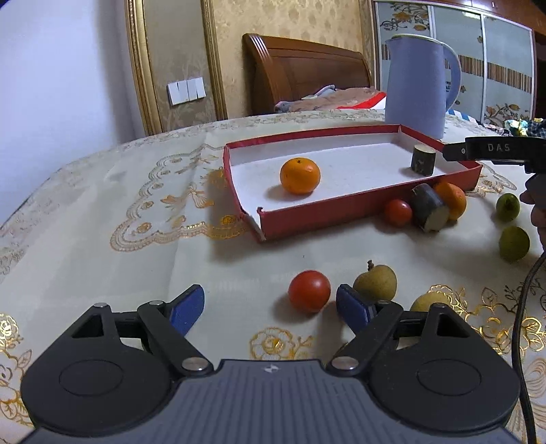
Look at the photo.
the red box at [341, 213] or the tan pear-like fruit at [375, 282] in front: The tan pear-like fruit
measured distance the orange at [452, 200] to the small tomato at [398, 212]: 6.6 cm
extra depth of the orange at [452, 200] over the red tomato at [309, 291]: 5.8 cm
